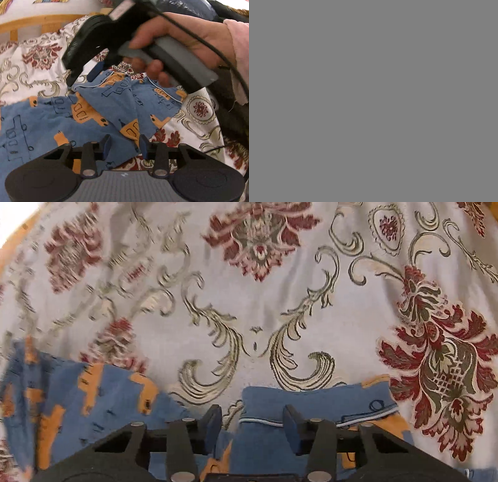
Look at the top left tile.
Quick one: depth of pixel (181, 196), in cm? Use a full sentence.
In camera coordinates, pixel (181, 196) has a depth of 3.8 centimetres.
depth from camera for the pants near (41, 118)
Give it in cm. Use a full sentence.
Along the camera's viewing axis, the pants near (41, 118) is 16.3 centimetres out.
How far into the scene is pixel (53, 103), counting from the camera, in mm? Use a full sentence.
Along the camera's viewing axis, pixel (53, 103) is 198 millimetres out.
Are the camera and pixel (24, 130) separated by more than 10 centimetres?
Yes.
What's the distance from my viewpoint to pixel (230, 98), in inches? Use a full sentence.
Along the camera's viewing axis, pixel (230, 98) is 8.4 inches out.
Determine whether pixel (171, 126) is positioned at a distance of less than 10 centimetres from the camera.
No.
